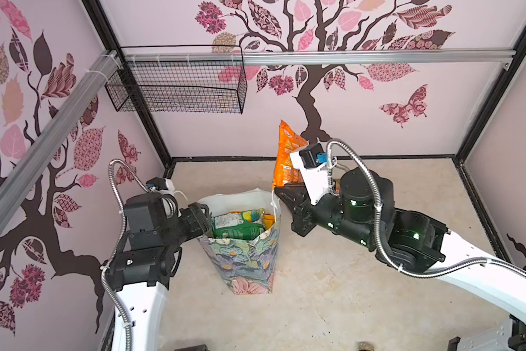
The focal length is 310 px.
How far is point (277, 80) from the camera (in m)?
1.03
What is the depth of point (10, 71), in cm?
59.5
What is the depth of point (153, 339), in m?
0.45
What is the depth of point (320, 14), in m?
0.87
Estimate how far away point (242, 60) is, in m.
0.93
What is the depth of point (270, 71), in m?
1.00
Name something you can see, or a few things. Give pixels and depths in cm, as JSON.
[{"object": "black wire basket", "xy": [165, 77], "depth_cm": 96.1}]
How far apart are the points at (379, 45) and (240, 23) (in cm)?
41.9
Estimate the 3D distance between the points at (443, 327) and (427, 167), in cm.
60.3
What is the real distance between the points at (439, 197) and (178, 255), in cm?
89.6
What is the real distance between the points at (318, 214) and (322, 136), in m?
0.75
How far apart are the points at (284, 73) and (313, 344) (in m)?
0.81
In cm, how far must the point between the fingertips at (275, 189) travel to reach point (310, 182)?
11.2
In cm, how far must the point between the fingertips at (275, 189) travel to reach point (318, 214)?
11.7
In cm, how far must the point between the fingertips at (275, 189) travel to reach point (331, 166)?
15.1
